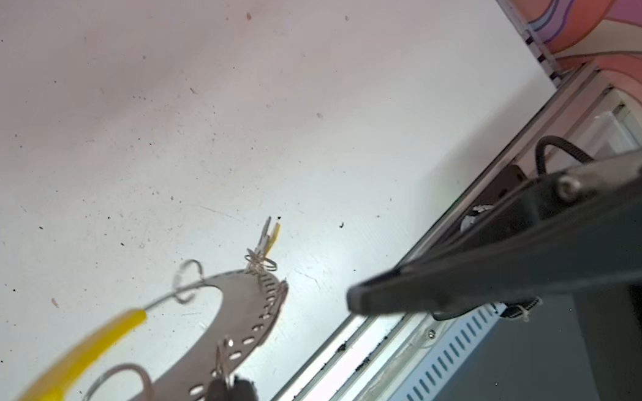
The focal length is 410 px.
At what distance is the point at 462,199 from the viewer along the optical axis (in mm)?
568

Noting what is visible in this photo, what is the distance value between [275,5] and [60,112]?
274mm

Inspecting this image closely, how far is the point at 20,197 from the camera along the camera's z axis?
34.8 cm

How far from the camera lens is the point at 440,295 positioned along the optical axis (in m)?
0.09

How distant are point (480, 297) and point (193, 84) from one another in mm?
407

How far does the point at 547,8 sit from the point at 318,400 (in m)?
0.61

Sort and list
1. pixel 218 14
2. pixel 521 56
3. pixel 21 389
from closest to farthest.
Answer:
pixel 21 389 < pixel 218 14 < pixel 521 56

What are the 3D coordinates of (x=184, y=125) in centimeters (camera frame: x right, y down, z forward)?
(-14.9, -7.6, 42.4)

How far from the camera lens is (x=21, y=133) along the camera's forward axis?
351 millimetres

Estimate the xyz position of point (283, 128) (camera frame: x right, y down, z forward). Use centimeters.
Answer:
(-4.6, -7.9, 47.3)

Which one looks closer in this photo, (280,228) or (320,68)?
(280,228)

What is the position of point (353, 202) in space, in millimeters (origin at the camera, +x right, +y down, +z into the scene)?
(33, 0, 504)

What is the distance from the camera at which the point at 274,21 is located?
47.9cm

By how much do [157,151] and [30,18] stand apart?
185 millimetres

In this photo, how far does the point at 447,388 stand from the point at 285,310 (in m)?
0.21

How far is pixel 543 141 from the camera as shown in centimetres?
60.5

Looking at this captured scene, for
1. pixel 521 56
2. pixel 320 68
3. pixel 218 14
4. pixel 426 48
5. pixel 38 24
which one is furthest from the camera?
pixel 521 56

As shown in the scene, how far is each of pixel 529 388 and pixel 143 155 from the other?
1.720 feet

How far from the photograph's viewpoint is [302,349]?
46.4 centimetres

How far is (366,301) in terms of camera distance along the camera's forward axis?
90 millimetres

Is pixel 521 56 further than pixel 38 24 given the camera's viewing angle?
Yes

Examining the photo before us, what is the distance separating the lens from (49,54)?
367 mm
